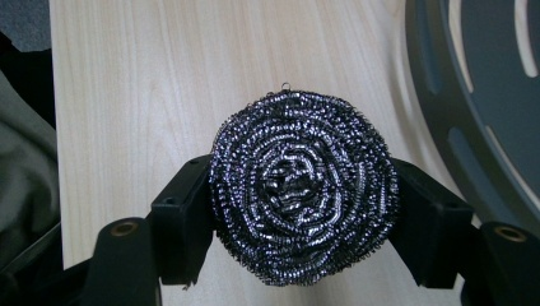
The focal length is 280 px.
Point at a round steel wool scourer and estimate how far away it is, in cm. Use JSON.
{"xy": [305, 177], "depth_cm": 6.5}
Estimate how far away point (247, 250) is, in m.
0.069
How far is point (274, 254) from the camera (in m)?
0.067
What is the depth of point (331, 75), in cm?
17.7
